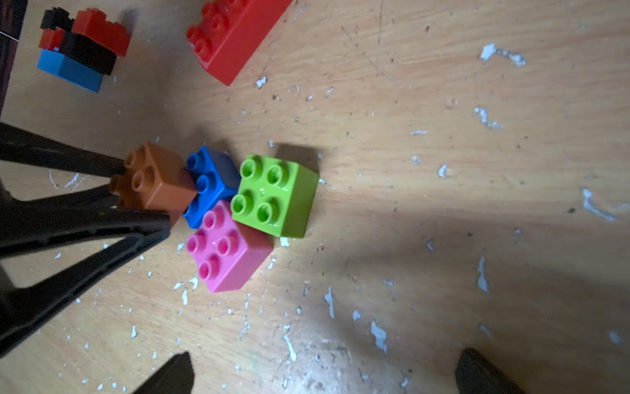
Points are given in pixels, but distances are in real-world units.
spatial distance the spot at pixel (596,55) to the spot at pixel (123,341) - 0.286 meters
closest between the spot at pixel (597,351) and the spot at pixel (104,29) - the spot at pixel (597,351)
distance from the spot at pixel (104,29) to the spot at pixel (317,338) - 0.297 meters
the spot at pixel (123,341) depth estimate - 0.193 meters
the spot at pixel (272,253) z distance from camera - 0.143 meters
